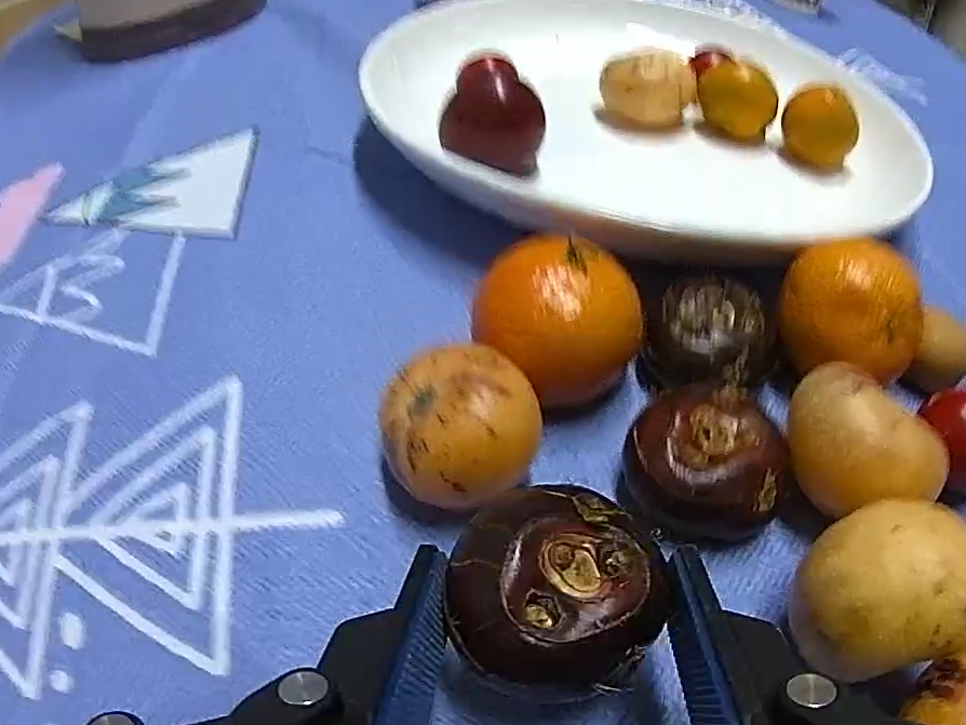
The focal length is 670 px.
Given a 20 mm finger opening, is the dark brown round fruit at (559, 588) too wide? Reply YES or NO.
YES
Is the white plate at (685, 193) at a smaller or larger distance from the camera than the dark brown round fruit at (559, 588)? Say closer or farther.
farther
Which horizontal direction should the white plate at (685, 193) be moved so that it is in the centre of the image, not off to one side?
left
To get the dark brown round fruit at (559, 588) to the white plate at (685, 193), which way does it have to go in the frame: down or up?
up
